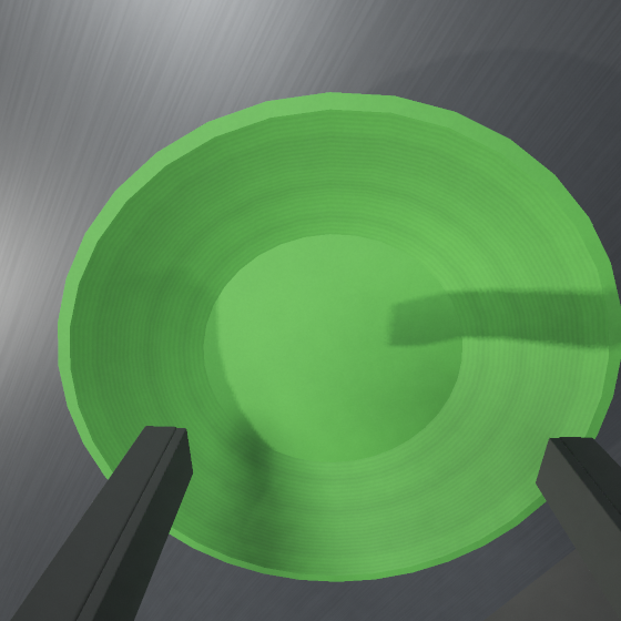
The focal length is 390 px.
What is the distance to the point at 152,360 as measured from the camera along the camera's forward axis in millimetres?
115

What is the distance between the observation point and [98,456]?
11.3cm

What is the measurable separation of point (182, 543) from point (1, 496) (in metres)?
0.073

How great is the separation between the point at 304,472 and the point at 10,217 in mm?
121

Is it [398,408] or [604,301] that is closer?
[604,301]

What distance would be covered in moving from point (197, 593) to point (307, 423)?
109mm

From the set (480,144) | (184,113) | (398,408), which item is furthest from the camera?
(398,408)

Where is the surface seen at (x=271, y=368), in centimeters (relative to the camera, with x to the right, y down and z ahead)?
(-1.3, 1.9, 12.5)

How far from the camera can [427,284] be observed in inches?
4.44

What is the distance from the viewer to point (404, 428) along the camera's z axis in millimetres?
133

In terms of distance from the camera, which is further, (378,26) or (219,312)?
(219,312)

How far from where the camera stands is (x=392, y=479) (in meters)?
0.135

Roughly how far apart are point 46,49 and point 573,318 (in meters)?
0.147

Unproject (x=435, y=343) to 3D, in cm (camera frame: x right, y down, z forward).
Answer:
(3.8, 1.0, 12.0)

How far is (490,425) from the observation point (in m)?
0.122

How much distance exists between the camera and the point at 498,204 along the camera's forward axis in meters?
0.090

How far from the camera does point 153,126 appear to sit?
0.102 meters
